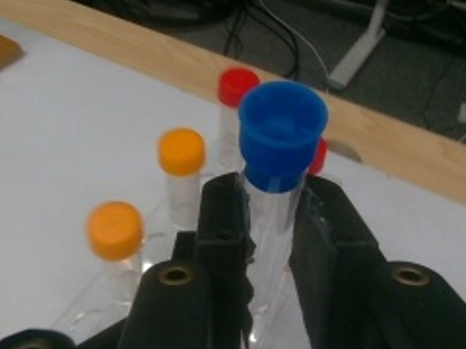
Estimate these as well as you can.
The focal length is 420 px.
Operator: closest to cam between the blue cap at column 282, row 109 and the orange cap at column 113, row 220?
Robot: The blue cap.
